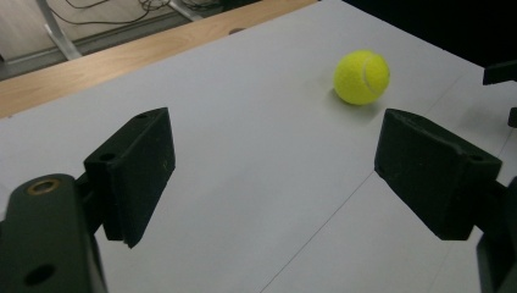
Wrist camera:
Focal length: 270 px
<question>Would the loose ball go between two walls 200mm apart?</question>
<answer>yes</answer>
<question>I want to know how far the loose ball is from the camera. [mm] No need to be exact. Reply in plain English.</question>
<answer>305mm or so.</answer>
<question>What depth does the camera see the white table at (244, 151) at (mm)? No need to be exact. Reply in plain English.</question>
<answer>Maybe 279mm.</answer>
